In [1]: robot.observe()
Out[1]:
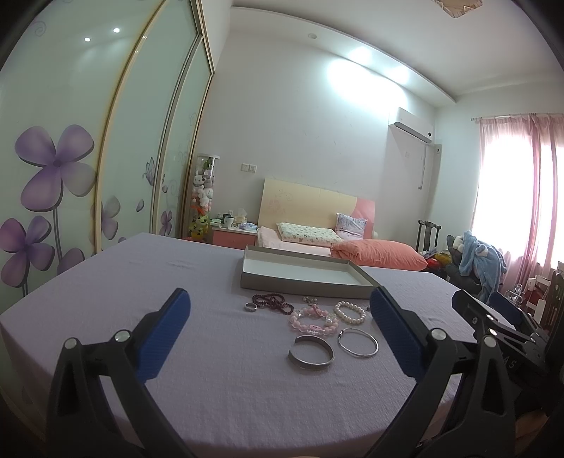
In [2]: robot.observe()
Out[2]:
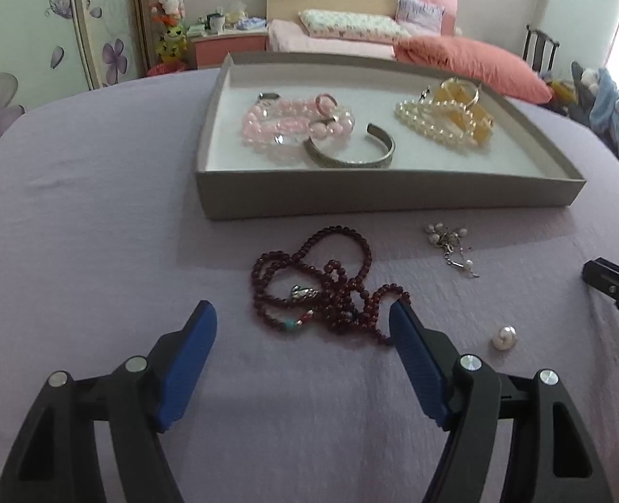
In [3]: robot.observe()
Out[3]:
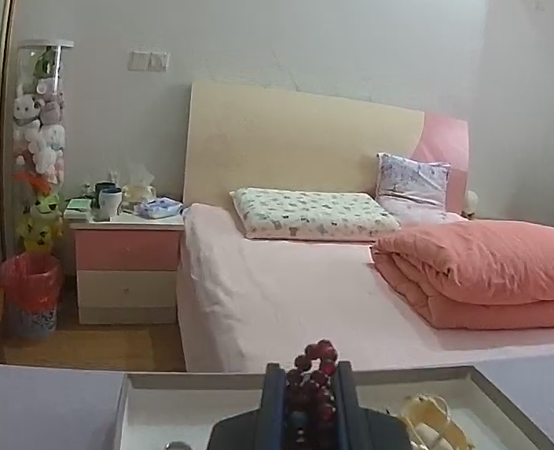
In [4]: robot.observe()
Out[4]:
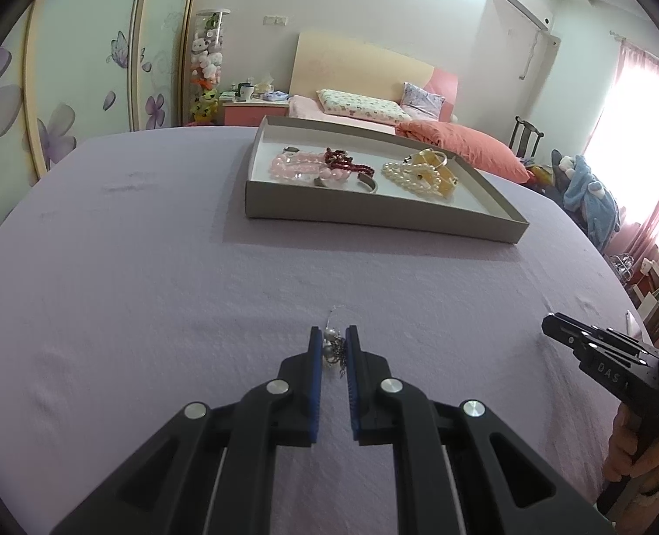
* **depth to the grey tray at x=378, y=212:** 23 cm.
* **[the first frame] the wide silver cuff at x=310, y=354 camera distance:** 26 cm.
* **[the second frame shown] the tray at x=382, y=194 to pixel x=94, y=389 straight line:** 16 cm.
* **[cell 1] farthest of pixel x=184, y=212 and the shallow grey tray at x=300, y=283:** Pixel x=184, y=212.
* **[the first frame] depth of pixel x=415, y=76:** 209 cm.
